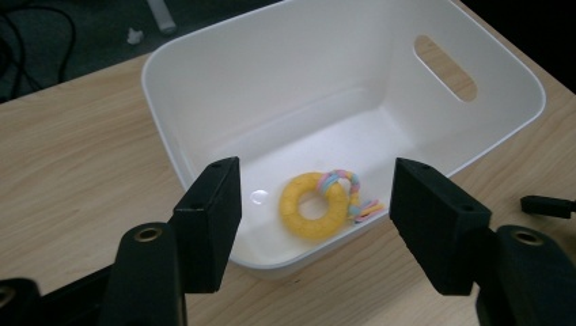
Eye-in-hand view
- What's the z-distance of the spot at pixel (334, 112) from the camera? Tell me briefly.
- Close to 0.365m.
- How far does the spot at pixel (357, 101) lie from the point of view of this shot? Tell me briefly.
- Roughly 0.372m from the viewpoint.
- depth of the spot at pixel (16, 40)
Tell me briefly.
- Its depth is about 1.233m.
- Which lies at a shorter distance from the camera: the spot at pixel (139, 264) or the spot at pixel (443, 160)? Tell me briefly.
- The spot at pixel (139, 264), by the look of it.
- Of the two, the spot at pixel (64, 72) and the spot at pixel (49, 253), which one is farther back? Tell me briefly.
- My answer is the spot at pixel (64, 72).
- The spot at pixel (139, 264) to the spot at pixel (49, 253), how far? Tell me briefly.
- My estimate is 0.311m.
- If you measured straight from the spot at pixel (16, 40) to the spot at pixel (443, 160) with a ruler, what would you get? Tell me briefly.
- Estimated: 1.677m.
